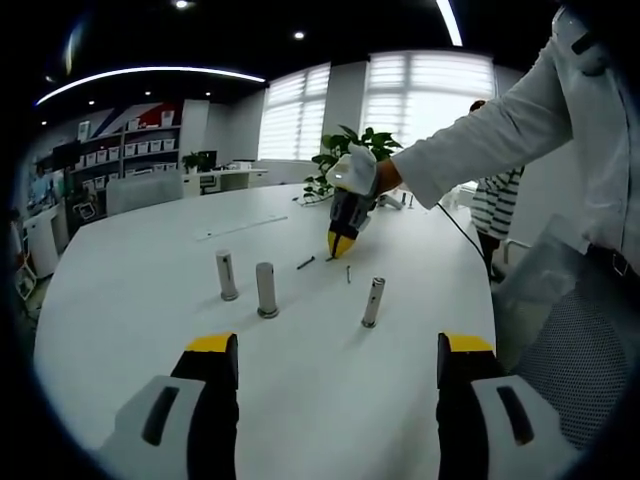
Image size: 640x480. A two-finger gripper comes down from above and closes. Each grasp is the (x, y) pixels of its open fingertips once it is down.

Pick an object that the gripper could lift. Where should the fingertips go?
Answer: [[248, 291], [283, 289]]

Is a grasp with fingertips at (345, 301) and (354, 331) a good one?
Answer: No

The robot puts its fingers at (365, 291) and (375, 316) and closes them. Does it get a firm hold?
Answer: Yes

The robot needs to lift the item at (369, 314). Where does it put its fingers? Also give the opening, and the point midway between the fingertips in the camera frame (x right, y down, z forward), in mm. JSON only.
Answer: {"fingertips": [[348, 302], [397, 302]], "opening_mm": 57, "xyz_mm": [44, 66, 229]}

